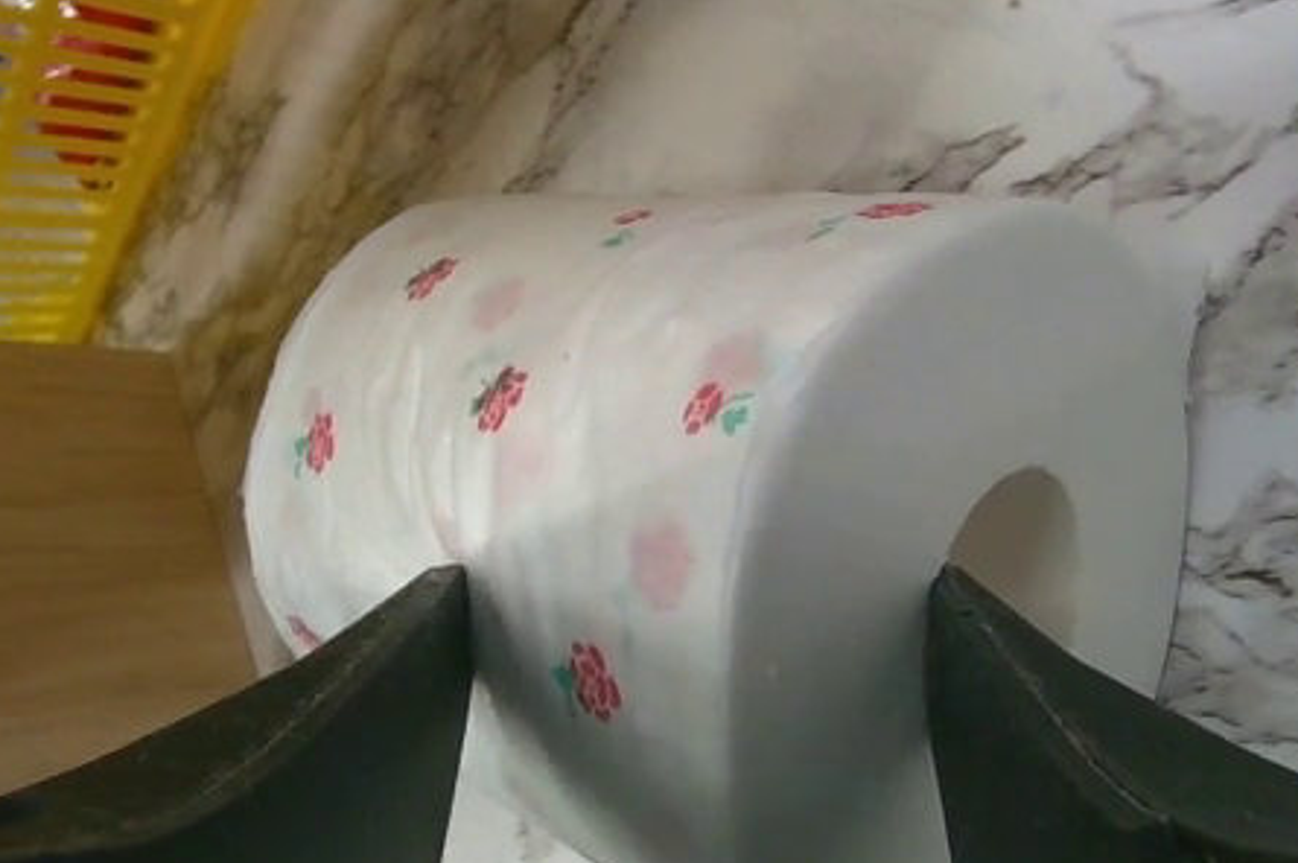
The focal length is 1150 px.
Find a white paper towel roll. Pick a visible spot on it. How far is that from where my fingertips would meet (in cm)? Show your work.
Where the fingertips would meet: pixel (696, 595), depth ≈ 14.9 cm
White paper towel roll: pixel (765, 529), depth ≈ 11.2 cm
Forward = object depth − fingertip depth = 11.2 − 14.9 = -3.7 cm
Right of the fingertips ≈ 0.8 cm
Down from the fingertips ≈ -1.1 cm
Distance = √(forward² + right² + down²) = √((-3.7)² + 0.8² + (-1.1)²) = 3.9 cm
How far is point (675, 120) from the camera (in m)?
0.272
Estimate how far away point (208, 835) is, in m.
0.075
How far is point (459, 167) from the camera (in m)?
0.337
